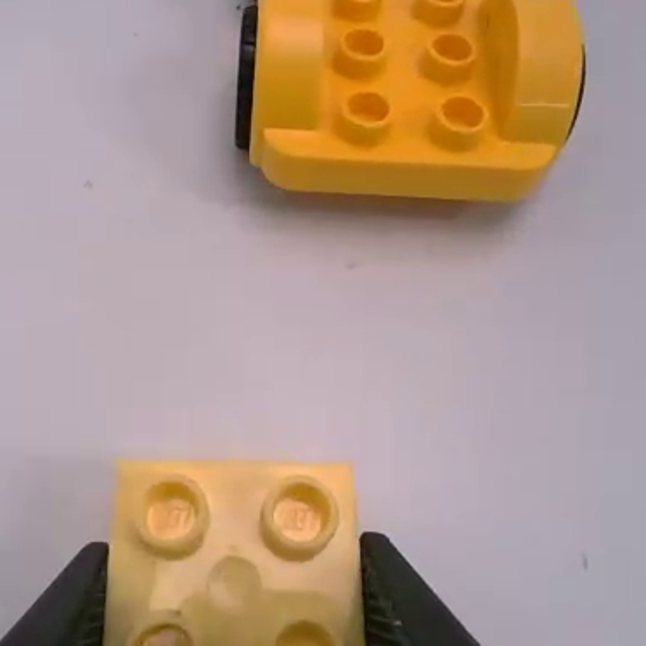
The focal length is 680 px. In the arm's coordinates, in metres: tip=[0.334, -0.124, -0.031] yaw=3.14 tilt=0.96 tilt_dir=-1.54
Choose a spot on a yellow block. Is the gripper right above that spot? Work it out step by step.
Yellow block: at (232, 605)
Going straight down, the gripper lands at: (234, 577)
Gap right in the picture ≈ 0.000 m
Gap up in the picture ≈ -0.006 m
Picture right, in the arm's axes = (cos(yaw), sin(yaw)) = (cos(3.14), sin(3.14)) = (-1.000, 0.002)
Picture up, in the arm's axes = (-sin(yaw), cos(yaw)) = (-0.002, -1.000)
Move = gap right * picture right + gap up * picture up = 0.000 * (-1.000, 0.002) + (-0.006) * (-0.002, -1.000) = (0.000, 0.006) m
New position = tip + move = (0.334, -0.124) + (0.000, 0.006) = (0.334, -0.118) m
Length of the move = sqrt(0.000^2 + 0.006^2) = 0.006 m
Lined up (within 0.02 m)? 0.006 < 0.02, so yes
